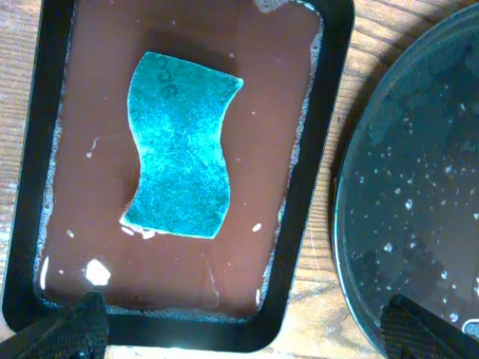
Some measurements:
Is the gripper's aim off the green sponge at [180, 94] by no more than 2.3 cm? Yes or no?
No
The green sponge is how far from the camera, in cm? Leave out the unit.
22.0
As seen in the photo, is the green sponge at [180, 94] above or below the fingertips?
Above
